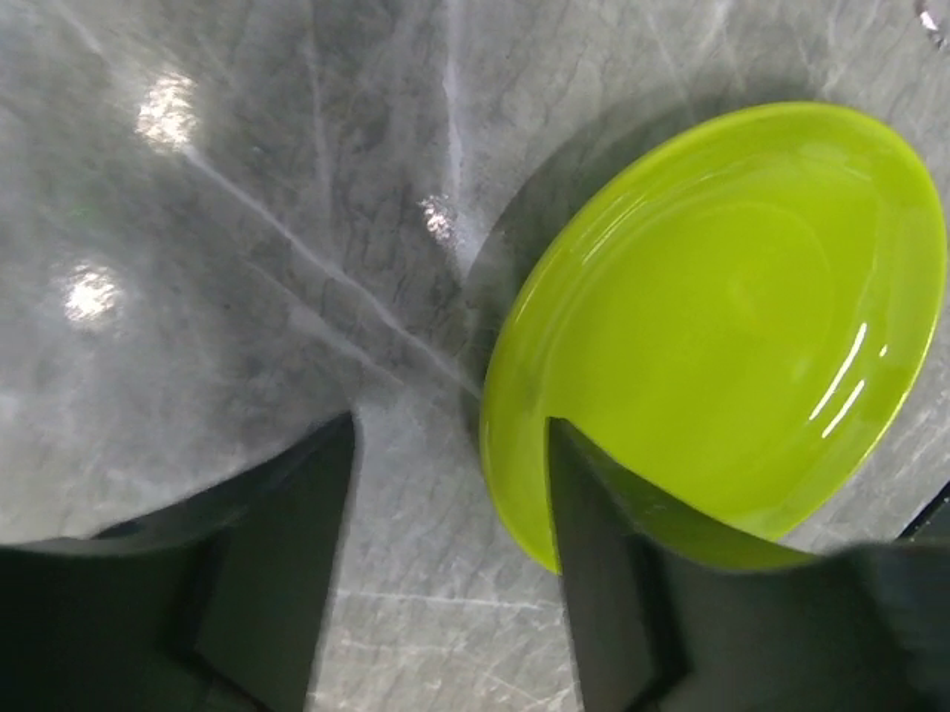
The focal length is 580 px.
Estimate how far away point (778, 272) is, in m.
0.169
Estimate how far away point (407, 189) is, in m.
0.131
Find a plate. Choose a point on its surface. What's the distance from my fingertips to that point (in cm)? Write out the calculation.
Where the fingertips would meet: at (449, 428), depth ≈ 14.9 cm
Plate: at (728, 319), depth ≈ 17.1 cm
Ahead = object depth − fingertip depth = 17.1 − 14.9 = 2.2 cm
Right of the fingertips ≈ 8.1 cm
Down from the fingertips ≈ -3.0 cm
Straight-line distance = √(ahead² + right² + down²) = √(2.2² + 8.1² + (-3.0)²) = 8.9 cm
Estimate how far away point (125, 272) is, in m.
0.120
